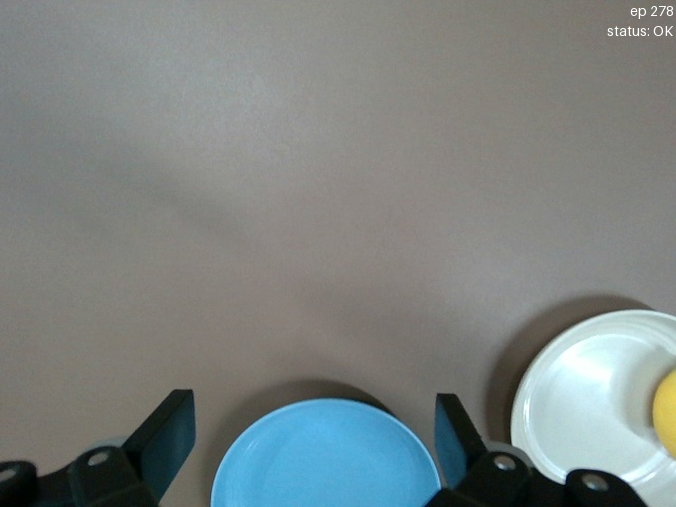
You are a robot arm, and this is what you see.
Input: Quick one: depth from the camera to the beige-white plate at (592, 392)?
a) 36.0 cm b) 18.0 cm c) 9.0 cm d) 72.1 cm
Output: a
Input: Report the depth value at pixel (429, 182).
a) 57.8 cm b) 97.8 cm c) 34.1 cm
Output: c
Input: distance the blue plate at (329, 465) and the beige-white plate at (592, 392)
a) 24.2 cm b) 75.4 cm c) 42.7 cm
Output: a
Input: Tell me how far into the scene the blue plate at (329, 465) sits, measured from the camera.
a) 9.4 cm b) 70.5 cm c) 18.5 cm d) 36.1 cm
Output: d
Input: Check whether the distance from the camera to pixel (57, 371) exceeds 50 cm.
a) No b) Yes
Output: a
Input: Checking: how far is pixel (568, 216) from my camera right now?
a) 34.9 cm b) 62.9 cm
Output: a
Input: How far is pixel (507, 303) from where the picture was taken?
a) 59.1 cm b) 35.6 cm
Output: b
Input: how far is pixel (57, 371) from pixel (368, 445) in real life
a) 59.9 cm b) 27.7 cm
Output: b
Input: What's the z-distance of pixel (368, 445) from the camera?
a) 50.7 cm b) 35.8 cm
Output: b
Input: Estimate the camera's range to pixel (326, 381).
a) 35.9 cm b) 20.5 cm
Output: a
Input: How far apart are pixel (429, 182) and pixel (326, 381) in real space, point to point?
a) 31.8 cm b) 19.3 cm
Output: b
